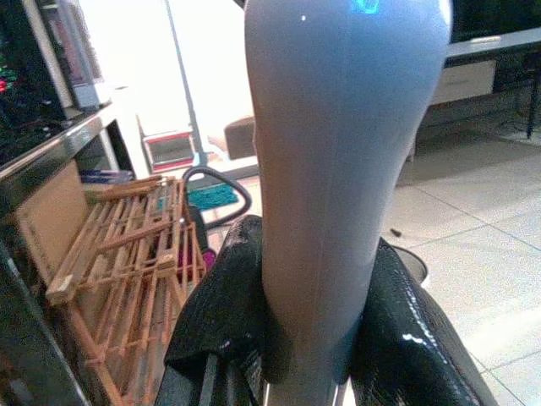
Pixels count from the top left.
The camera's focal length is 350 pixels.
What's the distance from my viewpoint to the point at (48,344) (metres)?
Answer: Around 0.576 m.
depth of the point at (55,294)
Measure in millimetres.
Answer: Around 571 mm.
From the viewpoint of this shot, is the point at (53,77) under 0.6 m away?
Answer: No.
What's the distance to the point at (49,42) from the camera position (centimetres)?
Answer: Around 98.0 cm.
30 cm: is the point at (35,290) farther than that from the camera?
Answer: Yes.
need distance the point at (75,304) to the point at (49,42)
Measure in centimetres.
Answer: Around 78.8 cm.
